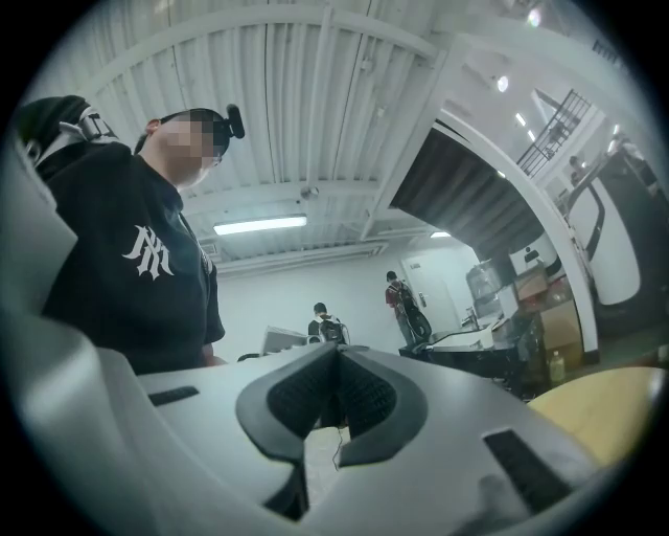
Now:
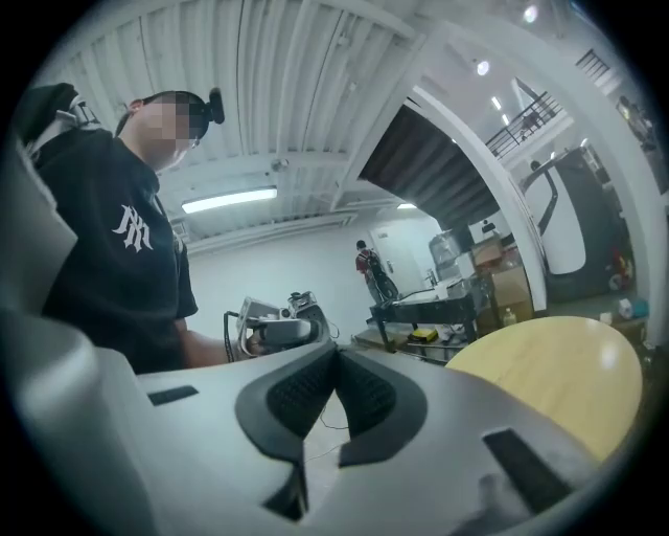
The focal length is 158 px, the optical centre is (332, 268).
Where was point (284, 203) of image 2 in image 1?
[314, 231]
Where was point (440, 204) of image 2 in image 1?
[476, 232]
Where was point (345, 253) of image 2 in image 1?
[375, 285]
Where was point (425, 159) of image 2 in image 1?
[459, 184]
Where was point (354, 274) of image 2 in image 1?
[384, 308]
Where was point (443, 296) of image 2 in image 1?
[488, 345]
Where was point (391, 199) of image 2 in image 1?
[424, 227]
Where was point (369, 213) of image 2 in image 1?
[401, 242]
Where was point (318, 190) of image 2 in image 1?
[348, 218]
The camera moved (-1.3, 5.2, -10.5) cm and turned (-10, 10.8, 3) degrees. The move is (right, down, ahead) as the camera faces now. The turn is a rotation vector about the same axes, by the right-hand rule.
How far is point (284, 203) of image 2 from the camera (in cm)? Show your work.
Same point in image 1: (314, 231)
Lens distortion: small
Without the rotation = (314, 231) rotated by (10, -10.8, -3) degrees = (278, 200)
Shift in x = 278 - 284 = -6 px, too small to triangulate
Estimated depth ≈ 262.3 cm
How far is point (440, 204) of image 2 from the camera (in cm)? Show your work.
Same point in image 1: (476, 232)
Lens distortion: too large to triangulate
Estimated depth ≈ 239.1 cm
